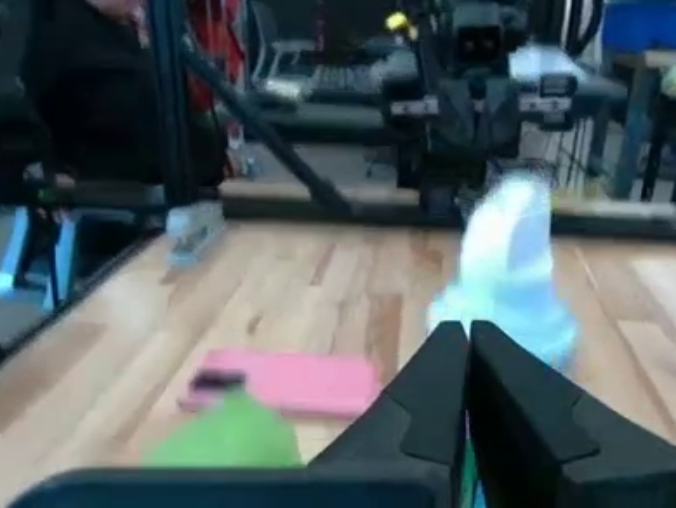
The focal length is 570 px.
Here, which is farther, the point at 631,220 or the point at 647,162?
the point at 647,162

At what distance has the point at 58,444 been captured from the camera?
40.5 cm

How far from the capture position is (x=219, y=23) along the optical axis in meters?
2.851

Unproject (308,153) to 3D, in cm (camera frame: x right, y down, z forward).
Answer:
(-5.3, -19.4, 111.5)

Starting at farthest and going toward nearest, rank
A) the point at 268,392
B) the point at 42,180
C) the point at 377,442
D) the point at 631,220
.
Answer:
the point at 42,180 → the point at 631,220 → the point at 268,392 → the point at 377,442

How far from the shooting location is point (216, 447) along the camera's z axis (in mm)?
301

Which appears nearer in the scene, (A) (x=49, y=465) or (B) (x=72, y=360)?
(A) (x=49, y=465)

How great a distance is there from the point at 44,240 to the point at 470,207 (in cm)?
104.5

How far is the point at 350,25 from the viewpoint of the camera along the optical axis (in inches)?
149.37

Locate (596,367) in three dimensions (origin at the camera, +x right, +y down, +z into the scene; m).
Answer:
(0.224, 0.099, 0.465)

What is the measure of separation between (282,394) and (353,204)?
40.6cm

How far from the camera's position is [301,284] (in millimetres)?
625

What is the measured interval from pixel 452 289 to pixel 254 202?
0.610 metres

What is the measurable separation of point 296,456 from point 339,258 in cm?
39.9

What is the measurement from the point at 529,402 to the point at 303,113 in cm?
106.8

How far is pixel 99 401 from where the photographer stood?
0.447m

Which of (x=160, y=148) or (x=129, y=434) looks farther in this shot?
(x=160, y=148)

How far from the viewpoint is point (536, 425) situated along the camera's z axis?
0.063m

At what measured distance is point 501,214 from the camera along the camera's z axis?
0.672 ft

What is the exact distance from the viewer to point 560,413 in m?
0.066

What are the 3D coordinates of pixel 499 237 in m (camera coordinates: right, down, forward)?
(0.060, -0.006, 0.203)

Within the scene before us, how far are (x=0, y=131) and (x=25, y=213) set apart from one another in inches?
22.61

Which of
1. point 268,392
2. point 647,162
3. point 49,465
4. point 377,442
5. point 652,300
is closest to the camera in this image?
point 377,442
